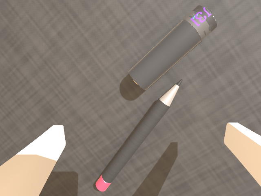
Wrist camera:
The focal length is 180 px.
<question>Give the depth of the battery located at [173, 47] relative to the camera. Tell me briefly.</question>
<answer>The battery located at [173, 47] appears at a camera distance of 126 mm.</answer>
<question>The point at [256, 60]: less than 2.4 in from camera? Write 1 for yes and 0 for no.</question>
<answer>0</answer>
